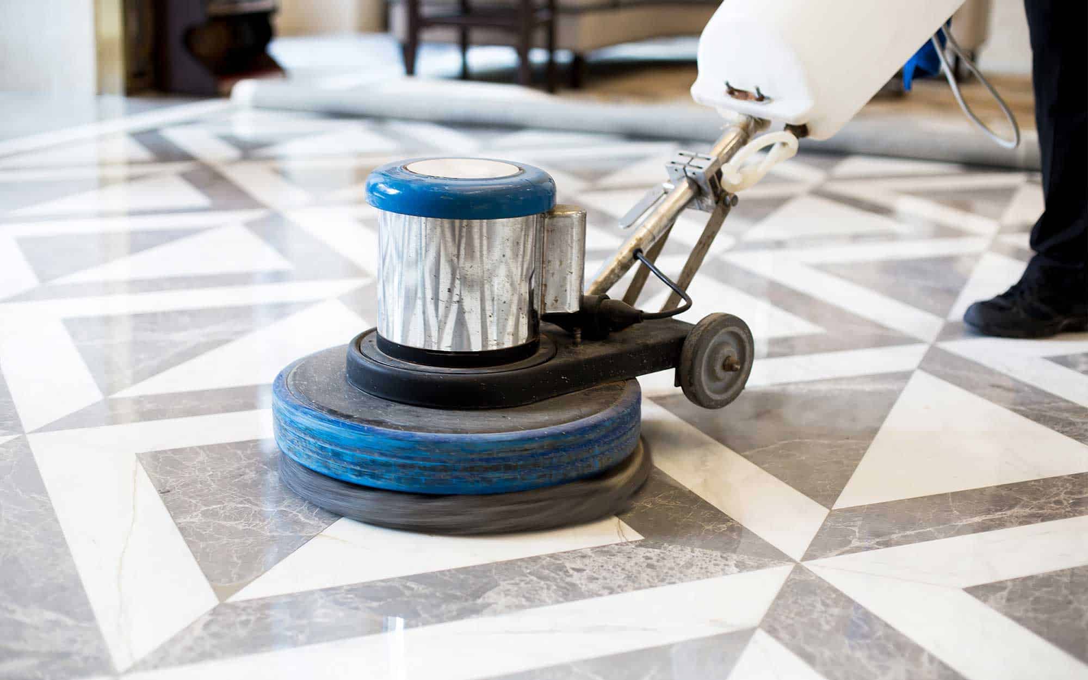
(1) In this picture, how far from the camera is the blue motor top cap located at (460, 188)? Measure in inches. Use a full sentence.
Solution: Looking through the camera, the blue motor top cap located at (460, 188) is about 78.6in away.
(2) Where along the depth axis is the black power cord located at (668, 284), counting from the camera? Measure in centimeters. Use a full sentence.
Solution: The z-distance from the camera to the black power cord located at (668, 284) is 220.4cm.
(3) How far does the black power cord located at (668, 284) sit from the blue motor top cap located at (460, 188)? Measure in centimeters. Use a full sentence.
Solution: A straight line from the blue motor top cap located at (460, 188) to the black power cord located at (668, 284) would be 34.0cm long.
